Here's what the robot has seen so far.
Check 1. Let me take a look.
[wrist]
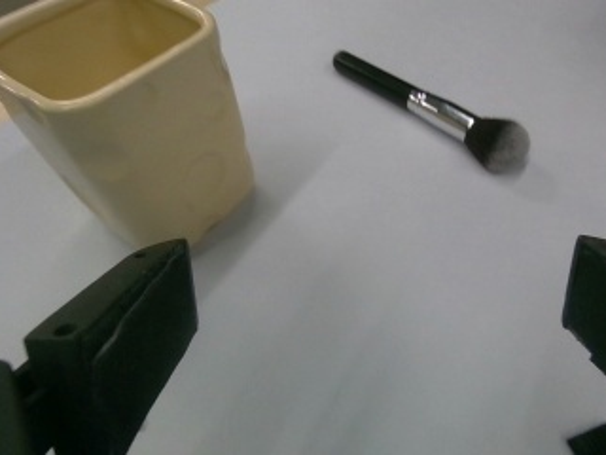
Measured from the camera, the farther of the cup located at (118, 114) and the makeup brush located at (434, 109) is the makeup brush.
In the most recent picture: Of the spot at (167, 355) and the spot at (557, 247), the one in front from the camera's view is the spot at (167, 355).
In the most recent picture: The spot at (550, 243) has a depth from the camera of 9 in.
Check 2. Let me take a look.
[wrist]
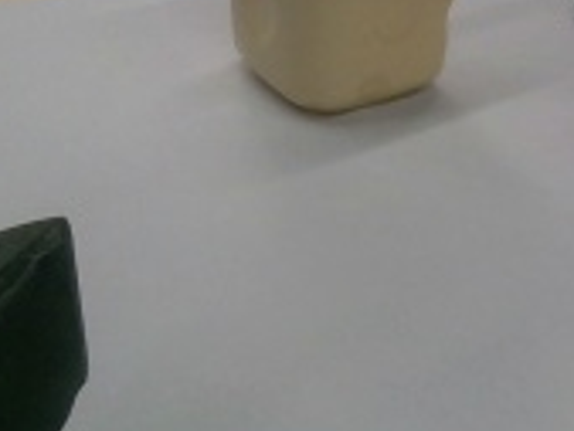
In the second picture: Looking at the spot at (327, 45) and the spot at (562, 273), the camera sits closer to the spot at (562, 273).
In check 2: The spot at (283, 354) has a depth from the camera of 8 in.
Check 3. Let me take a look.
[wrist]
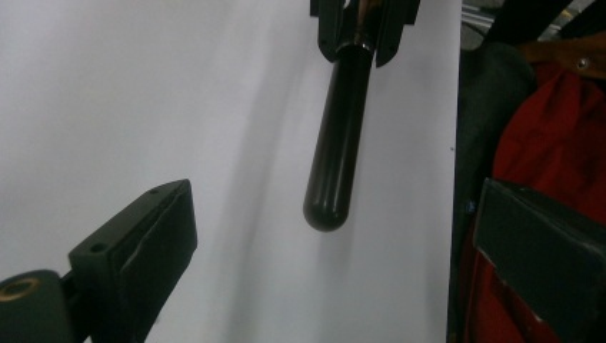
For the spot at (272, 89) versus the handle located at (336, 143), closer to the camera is the handle located at (336, 143).
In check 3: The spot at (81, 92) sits 7 in from the camera.
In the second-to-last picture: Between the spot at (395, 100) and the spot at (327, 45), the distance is 2 in.
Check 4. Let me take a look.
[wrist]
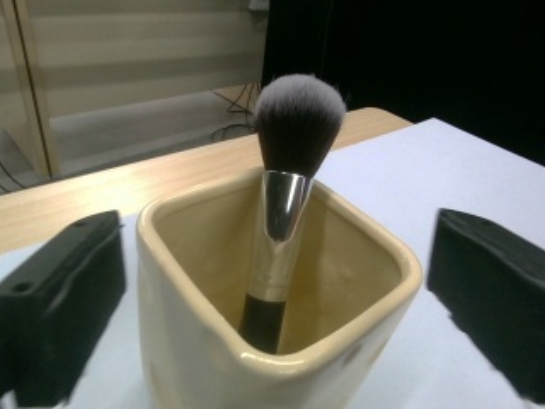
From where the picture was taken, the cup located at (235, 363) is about 4 in away.
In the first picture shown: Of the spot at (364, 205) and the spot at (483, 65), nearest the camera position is the spot at (364, 205).
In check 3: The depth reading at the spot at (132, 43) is 8 in.
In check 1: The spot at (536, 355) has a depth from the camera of 8 in.
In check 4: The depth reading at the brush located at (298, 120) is 5 in.
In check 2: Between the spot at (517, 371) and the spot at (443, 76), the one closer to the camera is the spot at (517, 371).
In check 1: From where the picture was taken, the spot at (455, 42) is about 14 in away.
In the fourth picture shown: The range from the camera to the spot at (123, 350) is 8 in.
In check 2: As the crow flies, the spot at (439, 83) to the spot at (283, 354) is 7 in.
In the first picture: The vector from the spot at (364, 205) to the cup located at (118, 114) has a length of 6 in.
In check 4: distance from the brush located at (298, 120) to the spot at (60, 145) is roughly 60 in
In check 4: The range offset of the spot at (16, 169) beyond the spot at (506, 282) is 47 in.
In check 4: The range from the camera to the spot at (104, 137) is 61 in.
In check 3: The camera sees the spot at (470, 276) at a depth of 9 in.
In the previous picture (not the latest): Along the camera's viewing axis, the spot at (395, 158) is 7 in out.
